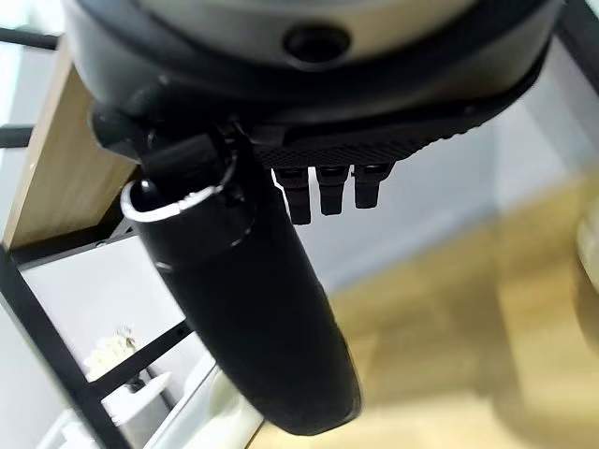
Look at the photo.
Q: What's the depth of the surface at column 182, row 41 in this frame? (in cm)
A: 4.3 cm
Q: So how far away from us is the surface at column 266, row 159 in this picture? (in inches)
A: 2.7 in
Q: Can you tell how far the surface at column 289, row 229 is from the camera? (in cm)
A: 6.6 cm
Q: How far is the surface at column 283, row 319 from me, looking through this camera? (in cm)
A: 6.2 cm
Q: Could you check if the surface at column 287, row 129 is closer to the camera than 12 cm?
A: Yes
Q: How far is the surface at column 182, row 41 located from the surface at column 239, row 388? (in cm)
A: 7.4 cm
